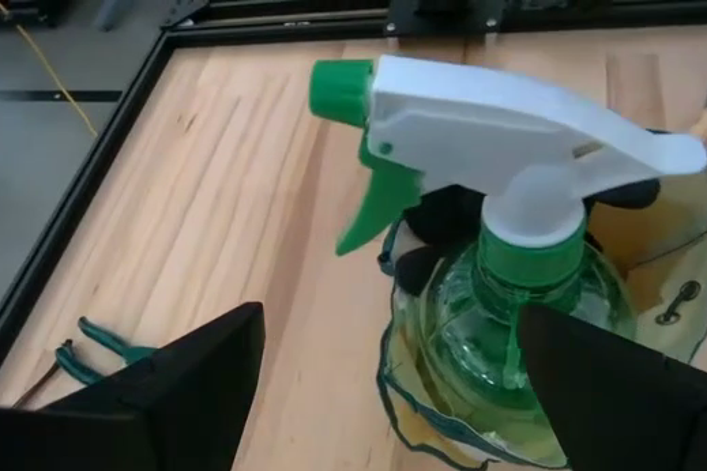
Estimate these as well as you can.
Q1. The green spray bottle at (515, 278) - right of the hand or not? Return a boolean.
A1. True

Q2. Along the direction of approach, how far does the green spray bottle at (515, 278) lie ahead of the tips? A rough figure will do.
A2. 5 cm

